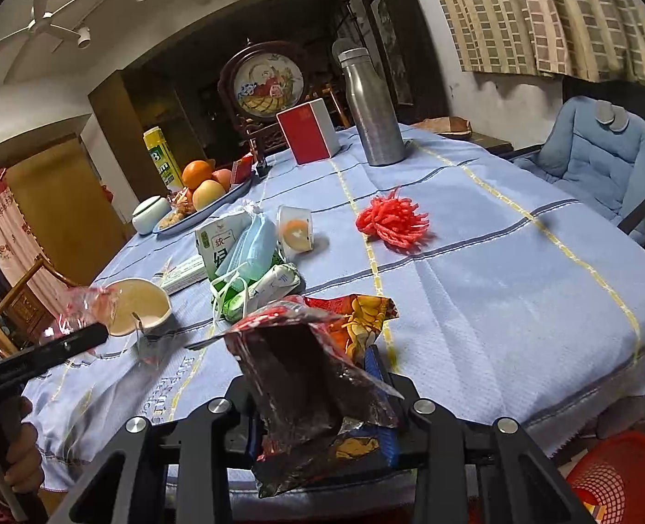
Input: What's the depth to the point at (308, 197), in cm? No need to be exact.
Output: Somewhere near 46 cm.
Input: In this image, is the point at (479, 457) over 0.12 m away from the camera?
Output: no
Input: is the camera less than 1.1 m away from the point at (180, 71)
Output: no
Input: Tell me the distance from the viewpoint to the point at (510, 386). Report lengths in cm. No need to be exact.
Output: Approximately 11 cm.
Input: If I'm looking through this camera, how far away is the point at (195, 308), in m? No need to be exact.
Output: The camera is 0.30 m from the point at (195, 308).
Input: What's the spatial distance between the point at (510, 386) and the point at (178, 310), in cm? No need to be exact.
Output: roughly 33 cm
